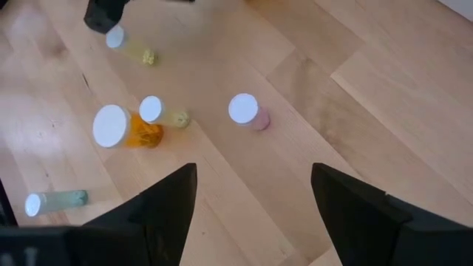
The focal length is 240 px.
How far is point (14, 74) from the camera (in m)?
0.424
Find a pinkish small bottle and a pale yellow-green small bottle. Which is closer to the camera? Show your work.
Pinkish small bottle: pixel (248, 114), depth ≈ 20.2 cm
Pale yellow-green small bottle: pixel (123, 44), depth ≈ 26.7 cm
Comparison: 20.2 < 26.7
Answer: pinkish small bottle
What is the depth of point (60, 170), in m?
0.353
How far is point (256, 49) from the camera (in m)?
0.274
